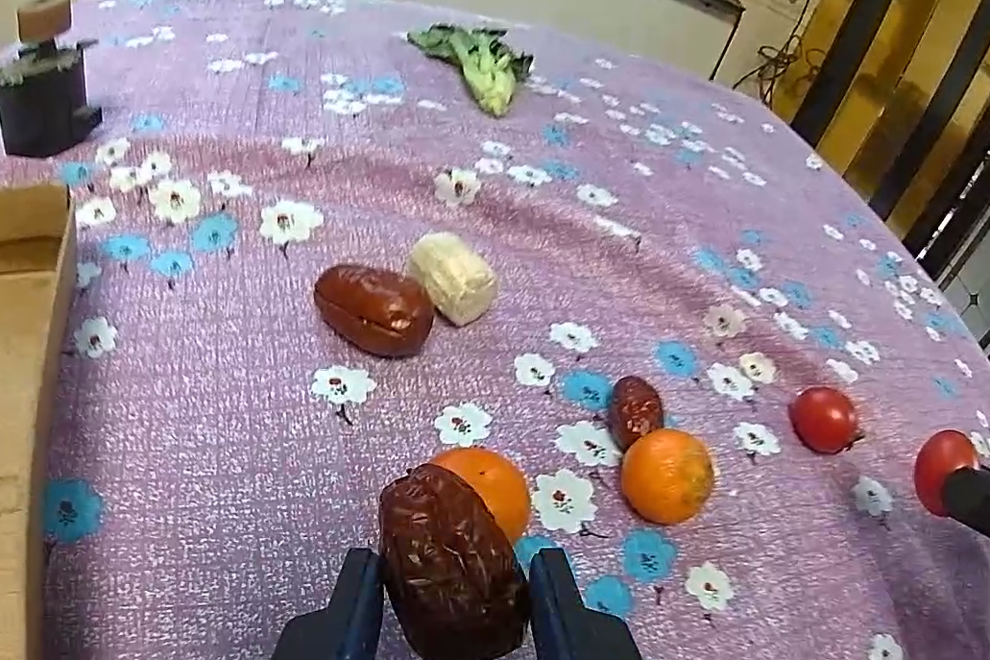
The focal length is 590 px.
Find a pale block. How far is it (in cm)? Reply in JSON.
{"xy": [452, 279], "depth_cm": 22.2}
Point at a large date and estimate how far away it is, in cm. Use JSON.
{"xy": [374, 310], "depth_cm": 20.2}
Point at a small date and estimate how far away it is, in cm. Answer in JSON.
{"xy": [638, 408], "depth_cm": 20.9}
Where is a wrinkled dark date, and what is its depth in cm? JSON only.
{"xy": [452, 576], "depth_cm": 11.1}
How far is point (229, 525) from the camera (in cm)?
16.2
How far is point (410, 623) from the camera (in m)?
0.112
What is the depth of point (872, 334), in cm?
33.9
